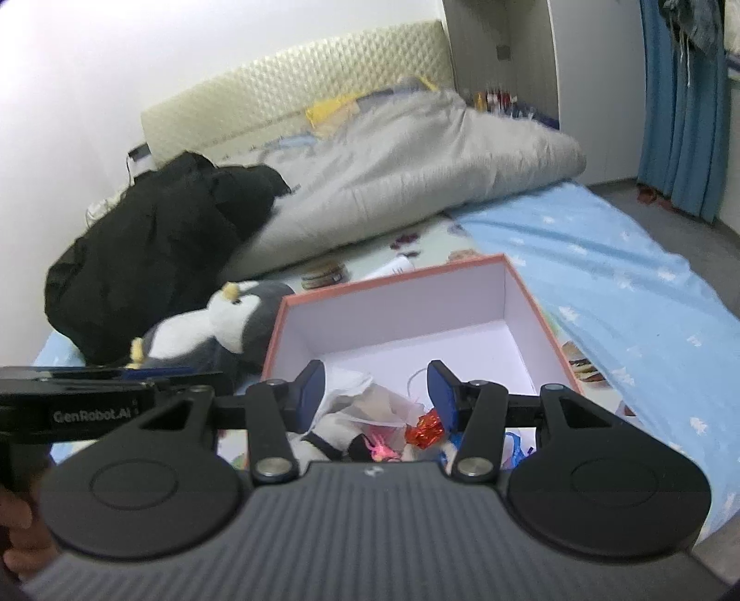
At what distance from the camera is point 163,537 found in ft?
0.108

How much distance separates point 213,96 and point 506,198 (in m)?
1.652

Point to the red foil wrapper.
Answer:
[425, 427]

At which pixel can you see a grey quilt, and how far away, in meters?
(416, 152), 0.899 meters

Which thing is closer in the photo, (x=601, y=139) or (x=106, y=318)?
(x=106, y=318)

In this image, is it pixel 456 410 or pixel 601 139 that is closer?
pixel 456 410

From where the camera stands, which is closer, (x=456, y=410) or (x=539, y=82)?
(x=456, y=410)

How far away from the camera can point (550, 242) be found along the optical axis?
591 mm

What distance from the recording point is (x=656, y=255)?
0.495m

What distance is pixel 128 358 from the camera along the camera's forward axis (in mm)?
579

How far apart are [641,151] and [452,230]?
1884 mm

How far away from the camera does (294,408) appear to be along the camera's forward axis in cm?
8.7

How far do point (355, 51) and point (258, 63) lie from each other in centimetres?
52.4

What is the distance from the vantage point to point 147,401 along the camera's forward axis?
11.8 cm

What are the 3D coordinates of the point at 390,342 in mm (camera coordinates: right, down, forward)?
(21, 84, 507)

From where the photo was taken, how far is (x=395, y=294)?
0.456 metres

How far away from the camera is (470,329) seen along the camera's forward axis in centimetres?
49.1

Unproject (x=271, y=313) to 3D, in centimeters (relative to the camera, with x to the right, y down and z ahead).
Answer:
(-15.3, 4.0, 48.5)

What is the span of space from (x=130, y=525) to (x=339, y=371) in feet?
1.435

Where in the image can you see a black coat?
[162, 249]
